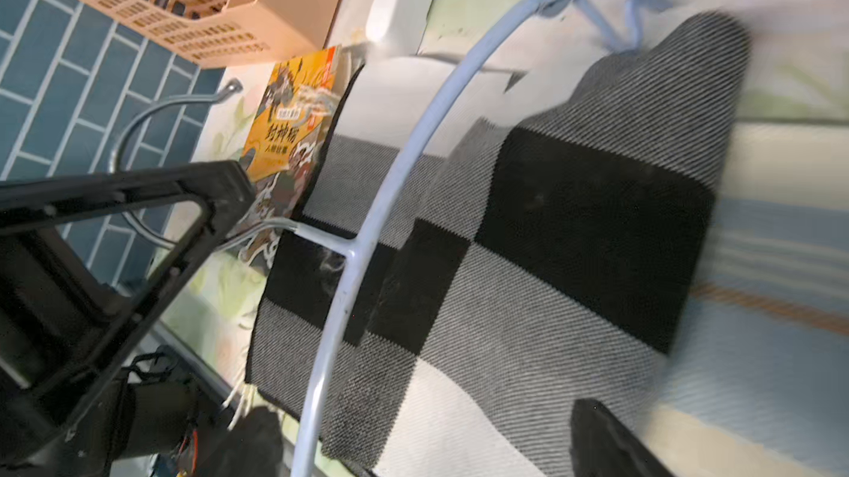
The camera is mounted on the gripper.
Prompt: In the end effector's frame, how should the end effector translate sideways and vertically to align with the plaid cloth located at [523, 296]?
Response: 6 centimetres to the right and 6 centimetres down.

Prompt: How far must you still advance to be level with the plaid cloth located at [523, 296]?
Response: Approximately 11 centimetres.

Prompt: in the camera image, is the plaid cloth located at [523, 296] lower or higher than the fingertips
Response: Higher.

